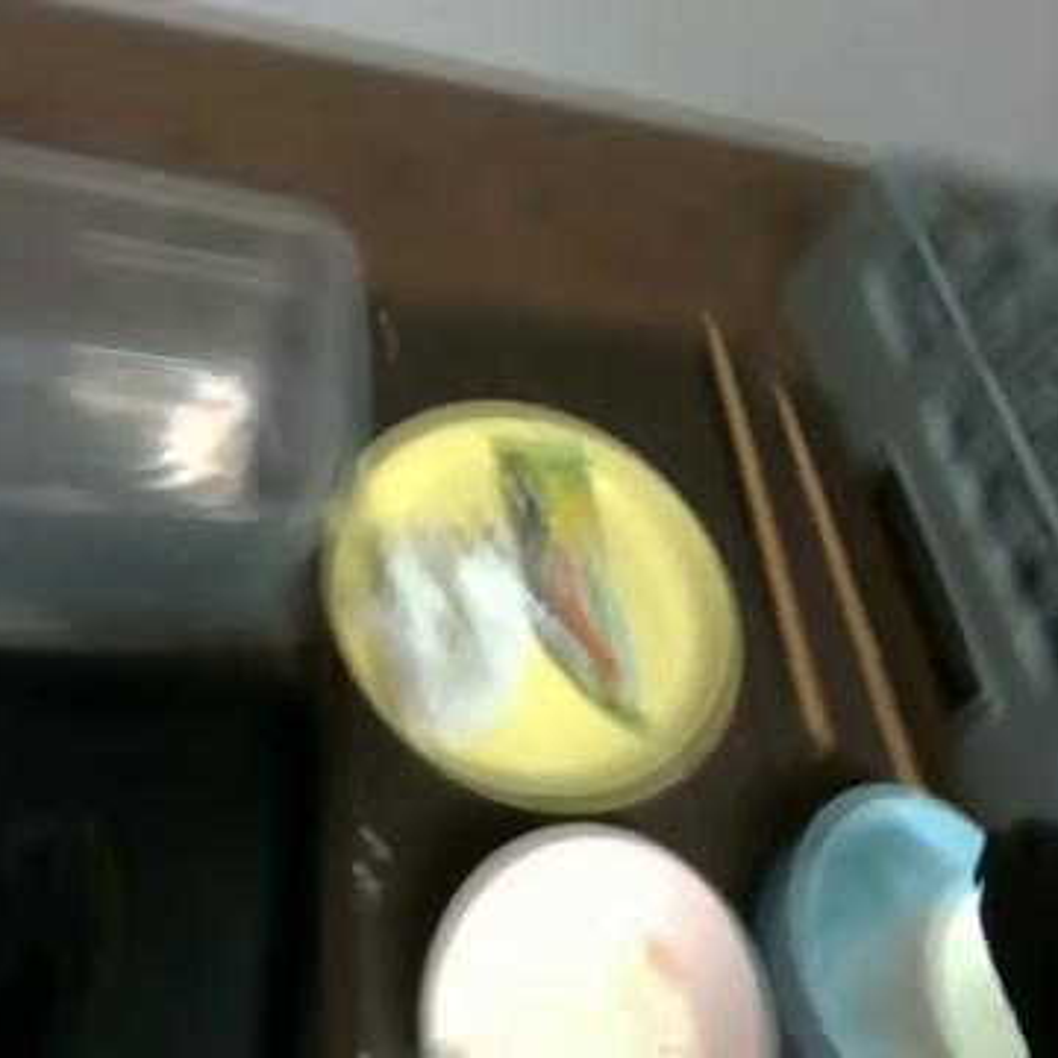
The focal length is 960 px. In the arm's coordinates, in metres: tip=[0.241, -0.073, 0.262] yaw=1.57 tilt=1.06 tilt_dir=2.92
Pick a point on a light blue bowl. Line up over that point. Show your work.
Light blue bowl: pixel (877, 865)
Where the gripper would land: (234, 1042)
Gap right in the picture: about 0.246 m
Gap up in the picture: about 0.073 m
Picture right, in the arm's axes = (cos(yaw), sin(yaw)) = (cos(1.57), sin(1.57)) = (0.001, 1.000)
Picture up, in the arm's axes = (-sin(yaw), cos(yaw)) = (-1.000, 0.001)
Move = gap right * picture right + gap up * picture up = 0.246 * (0.001, 1.000) + 0.073 * (-1.000, 0.001) = (-0.073, 0.246) m
Target = tip + move = (0.241, -0.073) + (-0.073, 0.246) = (0.168, 0.173) m
Length of the move = sqrt((-0.073)^2 + 0.246^2) = 0.257 m
Lined up to begin with (within 0.02 m)? 0.257 >= 0.02, so no
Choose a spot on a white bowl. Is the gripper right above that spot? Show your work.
White bowl: pixel (589, 930)
Where the gripper would land: (234, 1042)
Gap right in the picture: about 0.119 m
Gap up in the picture: about 0.041 m
Picture right, in the arm's axes = (cos(yaw), sin(yaw)) = (cos(1.57), sin(1.57)) = (0.001, 1.000)
Picture up, in the arm's axes = (-sin(yaw), cos(yaw)) = (-1.000, 0.001)
Move = gap right * picture right + gap up * picture up = 0.119 * (0.001, 1.000) + 0.041 * (-1.000, 0.001) = (-0.041, 0.119) m
Target = tip + move = (0.241, -0.073) + (-0.041, 0.119) = (0.200, 0.046) m
Length of the move = sqrt((-0.041)^2 + 0.119^2) = 0.126 m
Lined up (within 0.02 m)? 0.126 >= 0.02, so no
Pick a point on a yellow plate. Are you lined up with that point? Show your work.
Yellow plate: pixel (556, 762)
Where the gripper would land: (234, 1042)
Gap right in the picture: about 0.111 m
Gap up in the picture: about 0.107 m
Picture right, in the arm's axes = (cos(yaw), sin(yaw)) = (cos(1.57), sin(1.57)) = (0.001, 1.000)
Picture up, in the arm's axes = (-sin(yaw), cos(yaw)) = (-1.000, 0.001)
Move = gap right * picture right + gap up * picture up = 0.111 * (0.001, 1.000) + 0.107 * (-1.000, 0.001) = (-0.107, 0.111) m
Target = tip + move = (0.241, -0.073) + (-0.107, 0.111) = (0.134, 0.038) m
Length of the move = sqrt((-0.107)^2 + 0.111^2) = 0.154 m
Lined up (within 0.02 m)? 0.154 >= 0.02, so no
